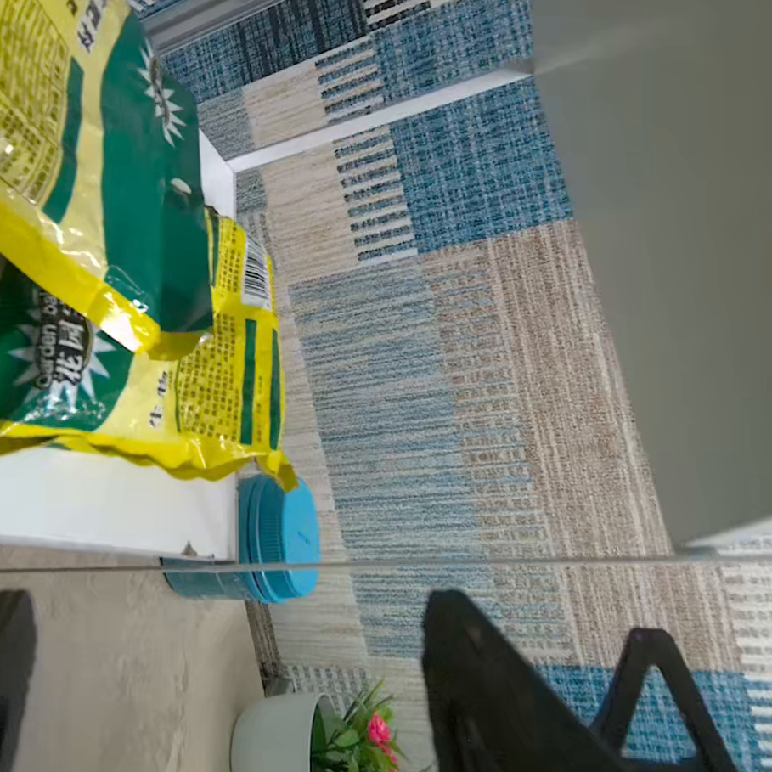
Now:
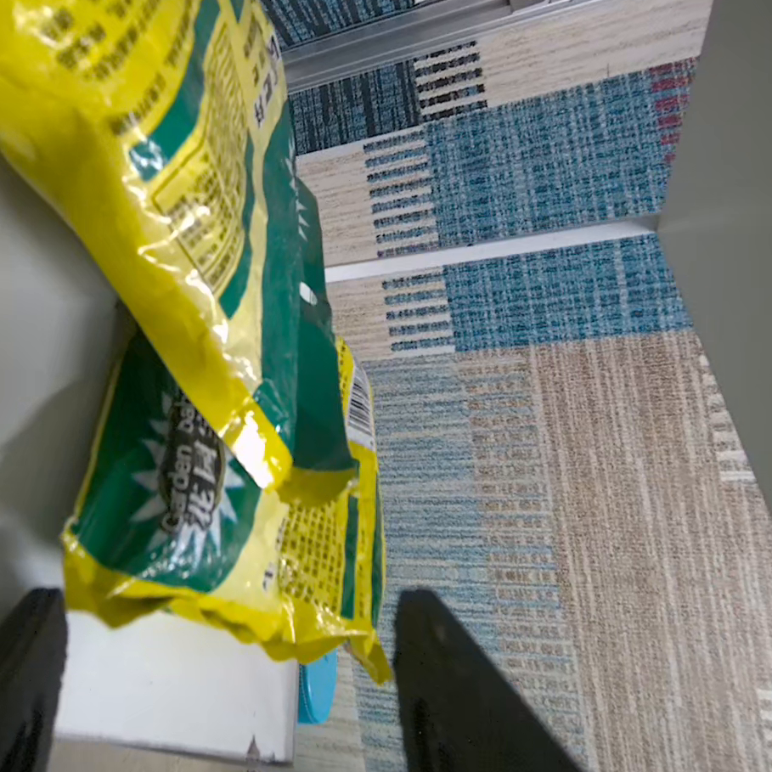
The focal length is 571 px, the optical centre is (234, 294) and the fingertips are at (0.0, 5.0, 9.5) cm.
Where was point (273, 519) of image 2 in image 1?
[150, 373]
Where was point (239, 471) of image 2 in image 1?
[107, 340]
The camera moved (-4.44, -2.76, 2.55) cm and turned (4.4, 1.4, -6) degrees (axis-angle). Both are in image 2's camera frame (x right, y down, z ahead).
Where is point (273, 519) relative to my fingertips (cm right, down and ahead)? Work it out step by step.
Match in image 1: (150, 373)
Lens distortion: small
Without the rotation = (150, 373) rotated by (-4.4, -1.4, 6) degrees = (124, 408)
Shift in x = 124 - 273 = -149 px
Pixels from centre = 124 - 234 = -110 px
Depth = (focal length * move right - pixels from centre * move ahead) / shift = (571 * (-4.44) - (-110) * 2.55) / (-149) = (-2535.24 - (-280.5)) / (-149) = -2254.74 / (-149) = 15.1 cm
Right of the camera ~ 1.0 cm
Down from the camera ~ 5.6 cm
Offset = (right, down, depth) - fingertips = (1.0, 5.6, 15.1) - (0.0, 5.0, 9.5) = (1.0, 0.6, 5.6) cm
If I closed now, would that point be between the fingertips? no
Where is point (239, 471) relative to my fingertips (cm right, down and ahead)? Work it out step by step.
Match in image 1: (107, 340)
Lens distortion: small
Without the rotation = (107, 340) rotated by (-4.4, -1.4, 6) degrees = (85, 370)
Shift in x = 85 - 239 = -154 px
Pixels from centre = 85 - 234 = -149 px
Depth = (focal length * move right - pixels from centre * move ahead) / shift = (571 * (-4.44) - (-149) * 2.55) / (-154) = (-2535.24 - (-379.95)) / (-154) = -2155.29 / (-154) = 14.0 cm
Right of the camera ~ 0.1 cm
Down from the camera ~ 4.1 cm
Offset = (right, down, depth) - fingertips = (0.1, 4.1, 14.0) - (0.0, 5.0, 9.5) = (0.1, -0.9, 4.5) cm
If I closed now, would that point be between the fingertips? no
